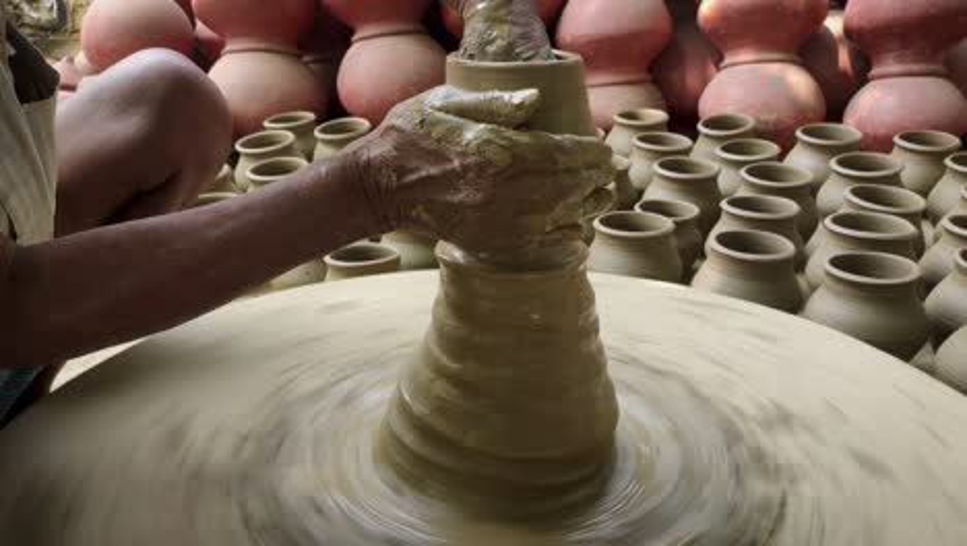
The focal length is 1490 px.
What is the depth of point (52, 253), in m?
0.845
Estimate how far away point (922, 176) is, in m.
1.613
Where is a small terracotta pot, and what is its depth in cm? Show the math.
Location: (872, 302)
Edges: (825, 278), (928, 331)
Span in the image = sqrt((928 - 825)^2 + (331 - 278)^2) = 116 px
Real span ≈ 9.5 cm
Depth = focal length * real span / span in the image = 1490 * 9.5 / 116 = 122.0 cm
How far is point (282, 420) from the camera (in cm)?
91.9
